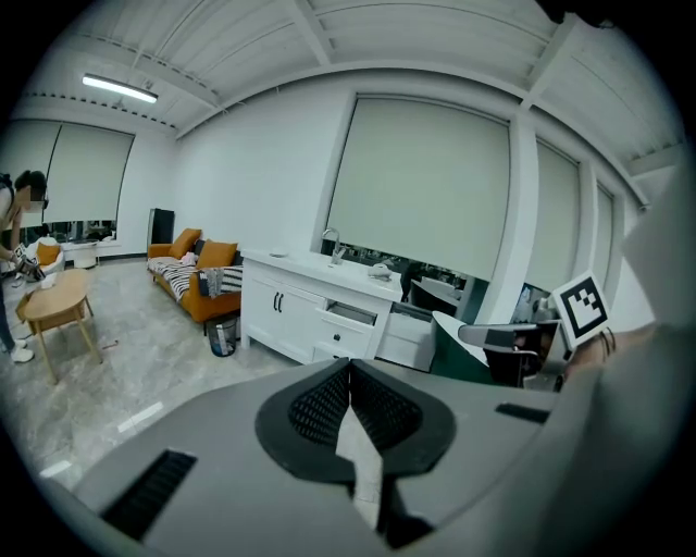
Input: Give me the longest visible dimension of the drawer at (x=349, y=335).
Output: 26.1 cm
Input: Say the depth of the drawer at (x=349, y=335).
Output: 74.6 cm
